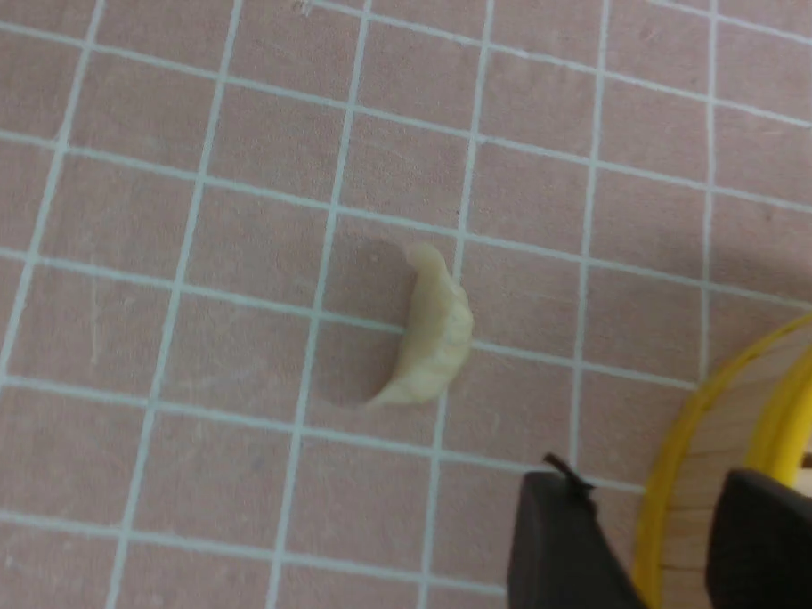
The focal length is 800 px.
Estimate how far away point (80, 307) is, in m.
0.270
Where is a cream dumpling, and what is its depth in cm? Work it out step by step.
Pixel: (433, 334)
Opposite edges: (413, 402), (446, 264)
Apparent span = √((446 - 413)² + (402 - 264)²) = 142 px
Physical span ≈ 5.2 cm
Depth = focal length × physical span / apparent span = 800 × 5.2 / 142 = 29.3 cm
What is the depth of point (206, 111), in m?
0.294
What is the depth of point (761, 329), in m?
0.308
